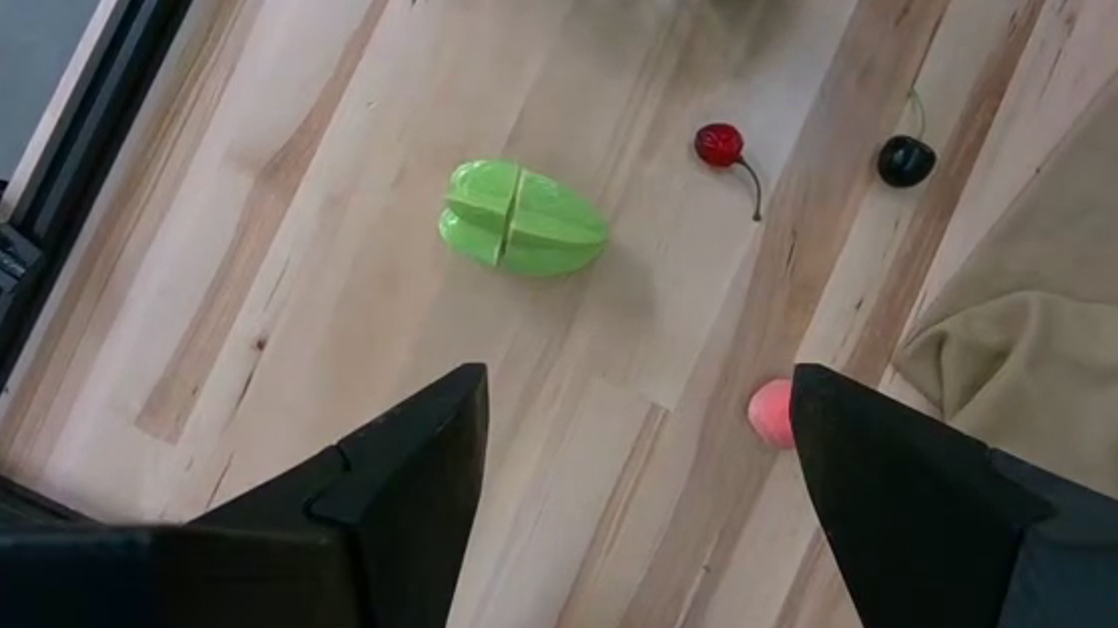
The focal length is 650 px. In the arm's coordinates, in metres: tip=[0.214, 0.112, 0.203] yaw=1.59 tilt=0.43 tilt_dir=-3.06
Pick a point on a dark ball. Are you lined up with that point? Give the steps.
Dark ball: at (904, 165)
Going straight down, the gripper lands at: (630, 357)
Offset right in the image ≈ 0.132 m
Offset up in the image ≈ 0.091 m
Image right, in the arm's axes = (cos(yaw), sin(yaw)) = (cos(1.59), sin(1.59)) = (-0.019, 1.000)
Image up, in the arm's axes = (-sin(yaw), cos(yaw)) = (-1.000, -0.019)
Move = offset right · image right + offset up · image up = 0.132 · (-0.019, 1.000) + 0.091 · (-1.000, -0.019) = (-0.094, 0.130) m
Goal = tip + move = (0.214, 0.112) + (-0.094, 0.130) = (0.120, 0.242) m
Length of the move = √((-0.094)² + 0.130²) = 0.160 m
Lined up (within 0.02 m)? 0.160 ≥ 0.02, so no
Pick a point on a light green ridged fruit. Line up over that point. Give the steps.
Light green ridged fruit: at (520, 225)
Going straight down, the gripper lands at: (630, 357)
Offset right in the image ≈ -0.049 m
Offset up in the image ≈ 0.059 m
Image right, in the arm's axes = (cos(yaw), sin(yaw)) = (cos(1.59), sin(1.59)) = (-0.019, 1.000)
Image up, in the arm's axes = (-sin(yaw), cos(yaw)) = (-1.000, -0.019)
Move = offset right · image right + offset up · image up = -0.049 · (-0.019, 1.000) + 0.059 · (-1.000, -0.019) = (-0.058, -0.050) m
Goal = tip + move = (0.214, 0.112) + (-0.058, -0.050) = (0.156, 0.062) m
Length of the move = √((-0.058)² + (-0.050)²) = 0.077 m
Already lined up (within 0.02 m)? 0.077 ≥ 0.02, so no
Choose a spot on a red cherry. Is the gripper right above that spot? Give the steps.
Red cherry: at (717, 141)
Going straight down, the gripper lands at: (630, 357)
Offset right in the image ≈ 0.043 m
Offset up in the image ≈ 0.104 m
Image right, in the arm's axes = (cos(yaw), sin(yaw)) = (cos(1.59), sin(1.59)) = (-0.019, 1.000)
Image up, in the arm's axes = (-sin(yaw), cos(yaw)) = (-1.000, -0.019)
Move = offset right · image right + offset up · image up = 0.043 · (-0.019, 1.000) + 0.104 · (-1.000, -0.019) = (-0.105, 0.041) m
Goal = tip + move = (0.214, 0.112) + (-0.105, 0.041) = (0.109, 0.153) m
Length of the move = √((-0.105)² + 0.041²) = 0.113 m
Lined up (within 0.02 m)? 0.113 ≥ 0.02, so no
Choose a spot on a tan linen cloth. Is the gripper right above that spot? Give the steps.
Tan linen cloth: at (1064, 352)
Going straight down, the gripper lands at: (630, 357)
Offset right in the image ≈ 0.207 m
Offset up in the image ≈ 0.002 m
Image right, in the arm's axes = (cos(yaw), sin(yaw)) = (cos(1.59), sin(1.59)) = (-0.019, 1.000)
Image up, in the arm's axes = (-sin(yaw), cos(yaw)) = (-1.000, -0.019)
Move = offset right · image right + offset up · image up = 0.207 · (-0.019, 1.000) + 0.002 · (-1.000, -0.019) = (-0.006, 0.207) m
Goal = tip + move = (0.214, 0.112) + (-0.006, 0.207) = (0.208, 0.319) m
Length of the move = √((-0.006)² + 0.207²) = 0.207 m
Lined up (within 0.02 m)? 0.207 ≥ 0.02, so no
